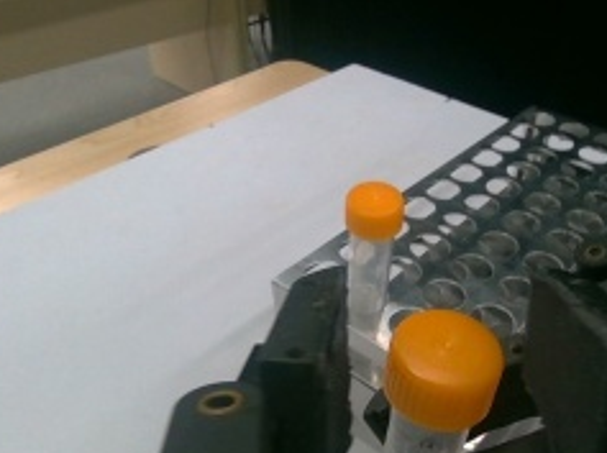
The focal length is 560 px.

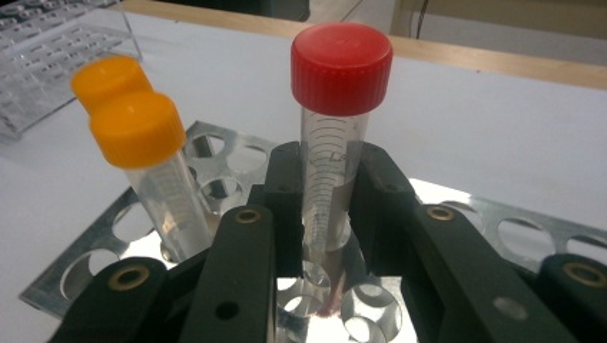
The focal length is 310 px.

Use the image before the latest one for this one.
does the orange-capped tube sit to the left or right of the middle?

right

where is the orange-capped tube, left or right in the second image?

left

